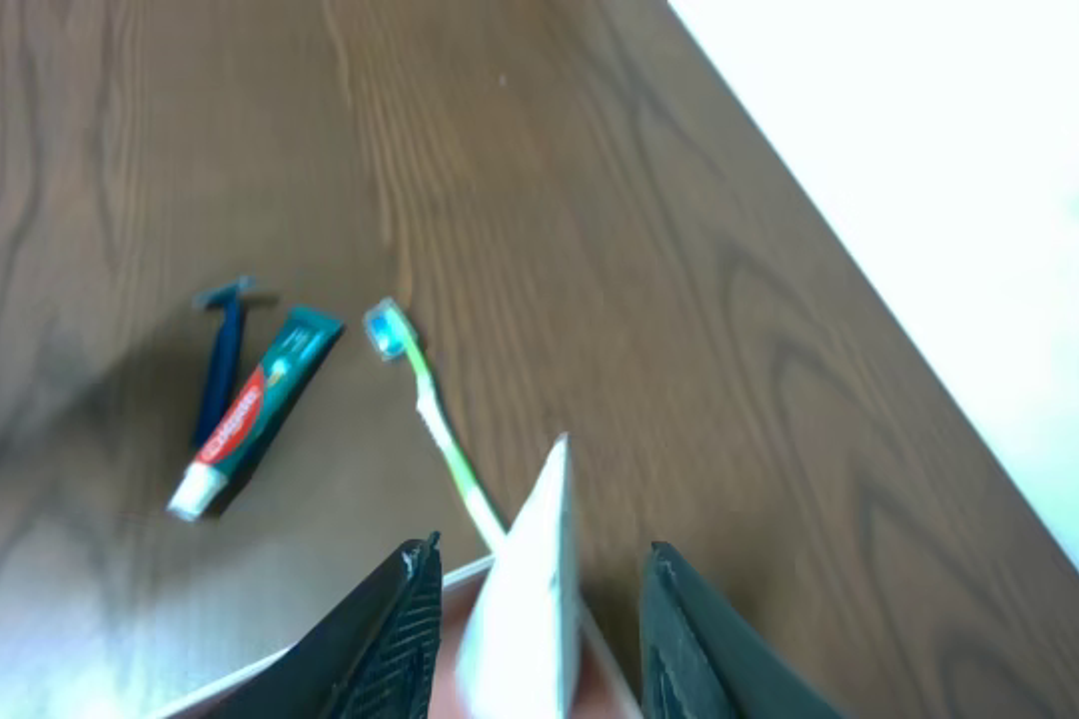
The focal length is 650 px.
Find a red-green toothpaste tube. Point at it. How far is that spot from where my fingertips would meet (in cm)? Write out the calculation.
Where the fingertips would meet: at (532, 594), depth ~ 9.5 cm
Red-green toothpaste tube: at (244, 432), depth ~ 37.0 cm
Forward = object depth - fingertip depth = 37.0 - 9.5 = 27.5 cm
Right of the fingertips ~ -16.5 cm
Down from the fingertips ~ 0.9 cm
Straight-line distance = sqrt(forward**2 + right**2 + down**2) = sqrt(27.5**2 + (-16.5)**2 + 0.9**2) = 32.1 cm
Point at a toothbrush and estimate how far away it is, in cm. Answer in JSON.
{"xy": [390, 332], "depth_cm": 42.4}
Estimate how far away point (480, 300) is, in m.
0.46
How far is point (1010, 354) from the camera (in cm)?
40.1
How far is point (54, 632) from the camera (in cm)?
32.4
